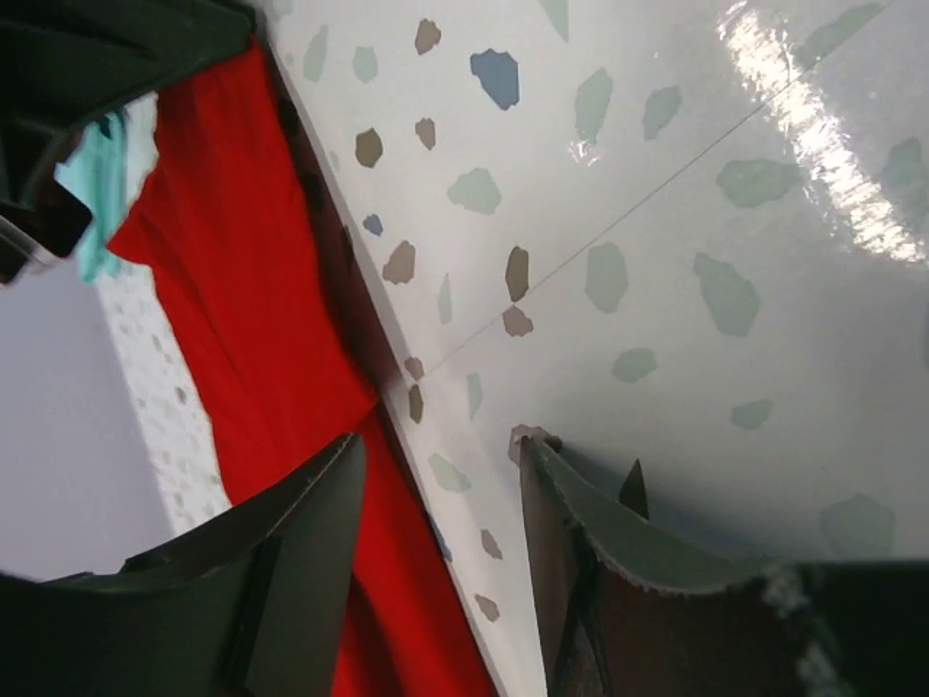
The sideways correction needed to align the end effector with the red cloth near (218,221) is 9.9 centimetres left.
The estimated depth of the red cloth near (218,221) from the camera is 23.9 centimetres.
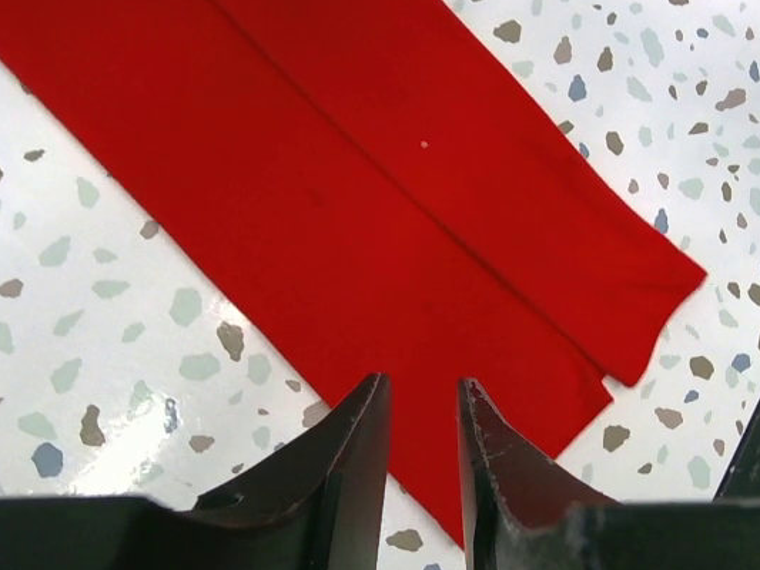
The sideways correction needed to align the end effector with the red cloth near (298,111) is 7.4 centimetres left.
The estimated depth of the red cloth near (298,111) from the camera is 30.1 centimetres.
